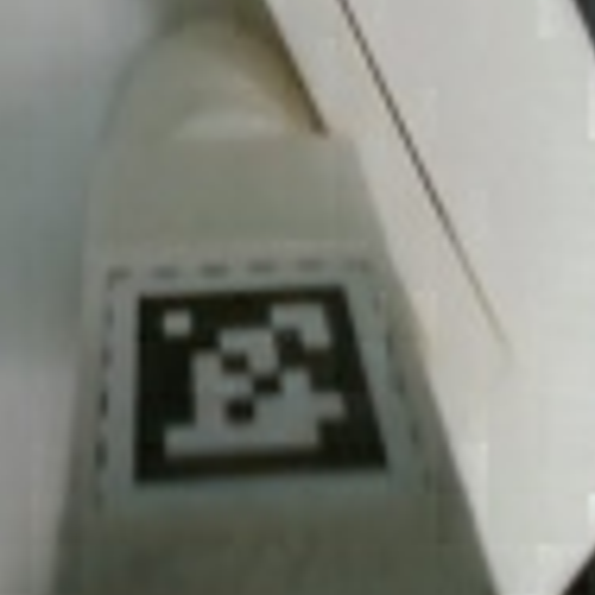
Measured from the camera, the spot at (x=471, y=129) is 124mm away.
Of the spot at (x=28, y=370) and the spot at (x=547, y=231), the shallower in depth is the spot at (x=547, y=231).
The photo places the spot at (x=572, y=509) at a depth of 138mm.
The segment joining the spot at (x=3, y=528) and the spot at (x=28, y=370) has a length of 16mm.
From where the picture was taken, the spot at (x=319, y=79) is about 119mm away.
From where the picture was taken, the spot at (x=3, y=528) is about 154mm away.
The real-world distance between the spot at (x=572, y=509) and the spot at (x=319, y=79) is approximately 49mm.
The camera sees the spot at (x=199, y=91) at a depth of 124mm.
